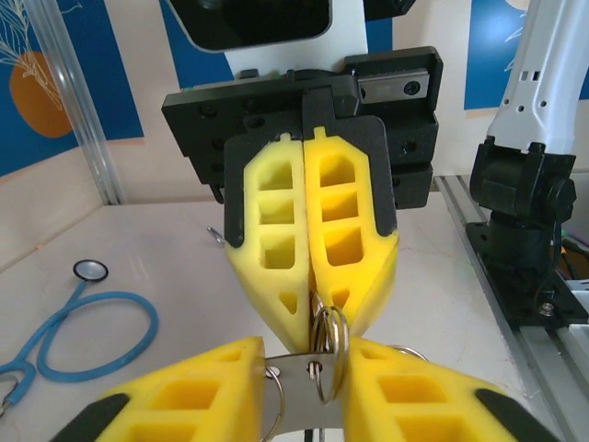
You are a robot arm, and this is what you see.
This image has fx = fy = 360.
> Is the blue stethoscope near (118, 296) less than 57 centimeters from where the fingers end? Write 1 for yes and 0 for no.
1
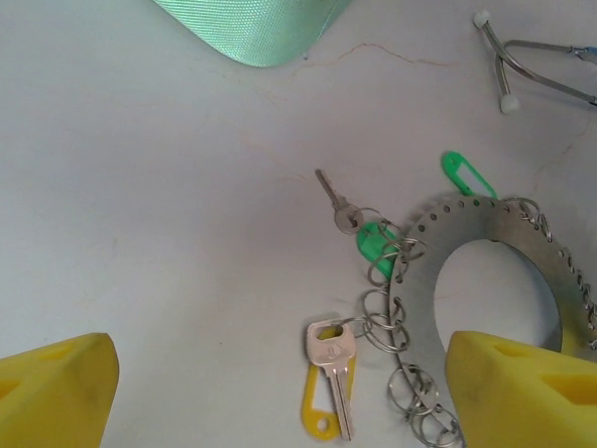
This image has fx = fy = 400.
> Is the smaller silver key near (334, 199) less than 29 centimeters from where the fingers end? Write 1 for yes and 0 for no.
1
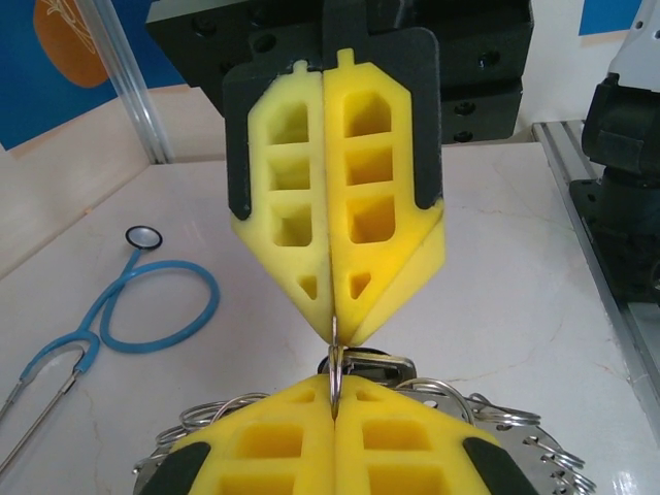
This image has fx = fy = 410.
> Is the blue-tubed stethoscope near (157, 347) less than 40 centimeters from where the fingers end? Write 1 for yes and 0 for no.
1
